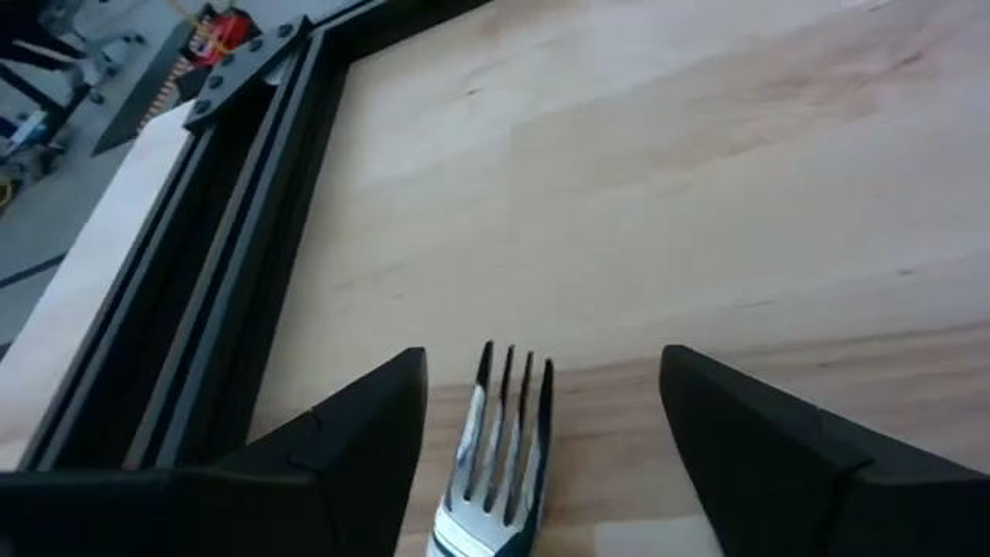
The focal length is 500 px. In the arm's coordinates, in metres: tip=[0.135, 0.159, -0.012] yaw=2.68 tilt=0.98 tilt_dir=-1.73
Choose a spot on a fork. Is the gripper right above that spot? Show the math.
Fork: pixel (498, 463)
Where the gripper would land: (559, 384)
Error right in the picture ≈ -0.014 m
Error up in the picture ≈ -0.016 m
Picture right, in the arm's axes = (cos(yaw), sin(yaw)) = (cos(2.68), sin(2.68)) = (-0.895, 0.445)
Picture up, in the arm's axes = (-sin(yaw), cos(yaw)) = (-0.445, -0.895)
Move = error right × picture right + error up × picture up = -0.014 × (-0.895, 0.445) + (-0.016) × (-0.445, -0.895) = (0.020, 0.008) m
Goal = tip + move = (0.135, 0.159) + (0.020, 0.008) = (0.155, 0.167) m
Length of the move = √(0.020² + 0.008²) = 0.022 m
Lined up (within 0.02 m)? 0.022 ≥ 0.02, so no
